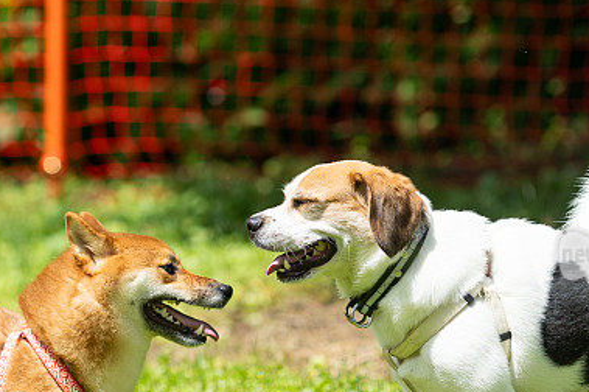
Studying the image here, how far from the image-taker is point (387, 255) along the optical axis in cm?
764

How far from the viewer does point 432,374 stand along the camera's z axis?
7.58m

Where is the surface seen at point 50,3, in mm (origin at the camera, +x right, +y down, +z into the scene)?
(-1781, -1401, 19060)

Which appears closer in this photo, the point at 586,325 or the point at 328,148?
the point at 586,325

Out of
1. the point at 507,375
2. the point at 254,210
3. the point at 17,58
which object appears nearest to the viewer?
the point at 507,375

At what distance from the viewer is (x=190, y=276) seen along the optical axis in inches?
333

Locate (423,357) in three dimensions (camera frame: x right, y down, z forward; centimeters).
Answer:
(38, 47, 761)

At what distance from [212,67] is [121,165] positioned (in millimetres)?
1105

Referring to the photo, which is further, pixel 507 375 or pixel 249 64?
pixel 249 64

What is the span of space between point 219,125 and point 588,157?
389 centimetres

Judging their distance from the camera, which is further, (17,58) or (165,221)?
(17,58)

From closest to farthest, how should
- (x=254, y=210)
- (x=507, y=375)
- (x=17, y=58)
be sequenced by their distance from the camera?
(x=507, y=375)
(x=254, y=210)
(x=17, y=58)

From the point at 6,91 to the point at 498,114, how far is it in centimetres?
394

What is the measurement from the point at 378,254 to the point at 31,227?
31.2 feet

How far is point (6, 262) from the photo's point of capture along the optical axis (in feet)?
52.1

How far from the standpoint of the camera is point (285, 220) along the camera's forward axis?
25.7 feet

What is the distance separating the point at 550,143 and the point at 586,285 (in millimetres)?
12530

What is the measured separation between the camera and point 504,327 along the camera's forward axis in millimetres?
7625

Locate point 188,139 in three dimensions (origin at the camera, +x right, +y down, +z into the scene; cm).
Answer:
(-86, -46, 2125)

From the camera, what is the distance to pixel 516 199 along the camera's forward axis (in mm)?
16558

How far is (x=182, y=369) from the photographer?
482 inches

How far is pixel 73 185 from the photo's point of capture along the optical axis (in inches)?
771

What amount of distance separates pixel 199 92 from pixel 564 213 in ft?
21.4
